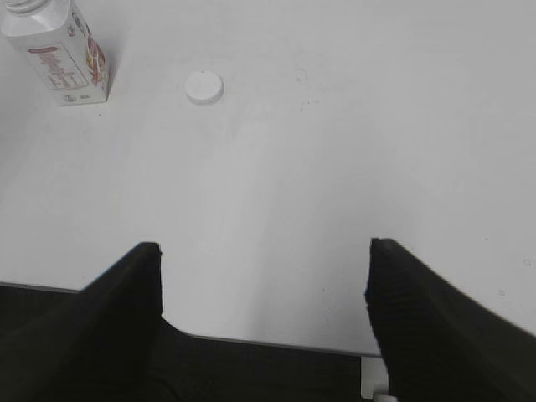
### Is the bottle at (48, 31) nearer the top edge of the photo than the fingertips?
yes

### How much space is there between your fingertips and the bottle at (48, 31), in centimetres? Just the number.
34.5

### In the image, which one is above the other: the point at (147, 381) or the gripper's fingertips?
the gripper's fingertips

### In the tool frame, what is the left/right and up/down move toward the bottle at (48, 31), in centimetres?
left by 18.3 and up by 4.6

